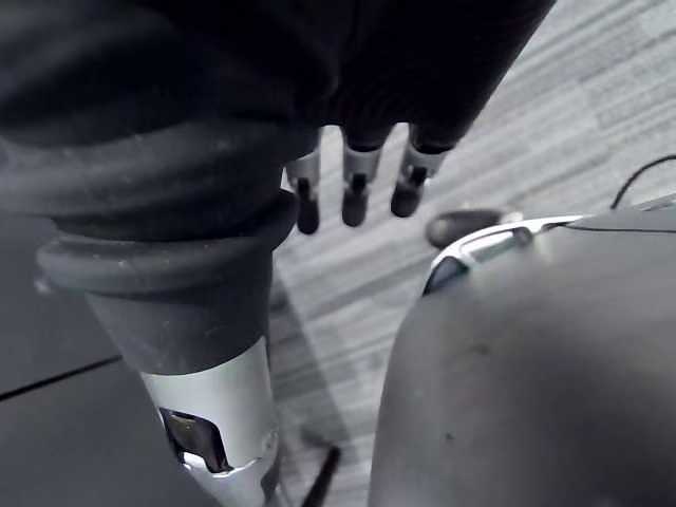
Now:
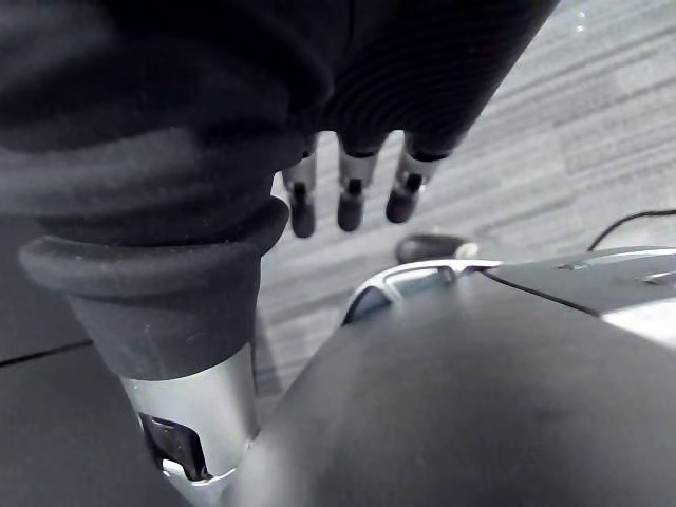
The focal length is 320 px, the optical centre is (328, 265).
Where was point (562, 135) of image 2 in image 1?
[590, 90]
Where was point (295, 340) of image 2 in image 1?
[332, 333]
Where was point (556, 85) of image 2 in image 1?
[577, 39]
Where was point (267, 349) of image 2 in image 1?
[307, 344]
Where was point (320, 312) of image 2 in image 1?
[355, 302]
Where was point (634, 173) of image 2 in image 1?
[672, 120]
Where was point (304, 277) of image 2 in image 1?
[336, 269]
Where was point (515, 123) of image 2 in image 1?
[539, 84]
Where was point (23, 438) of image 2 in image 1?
[95, 437]
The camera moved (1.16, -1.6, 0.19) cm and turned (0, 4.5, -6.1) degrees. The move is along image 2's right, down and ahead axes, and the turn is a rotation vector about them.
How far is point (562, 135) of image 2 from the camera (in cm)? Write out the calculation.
Match in image 1: (590, 90)
Lens distortion: small
Without the rotation = (590, 90) rotated by (0, -4.5, 6.1) degrees = (566, 126)
Disparity in y = 126 - 135 = -9 px, too small to triangulate
Depth by eye ~ 47.5 cm
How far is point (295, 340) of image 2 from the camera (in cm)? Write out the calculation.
Match in image 1: (332, 333)
Lens distortion: small
Without the rotation = (332, 333) rotated by (0, -4.5, 6.1) degrees = (300, 332)
Disparity in y = 332 - 340 = -8 px, too small to triangulate
Depth by eye ~ 62.2 cm
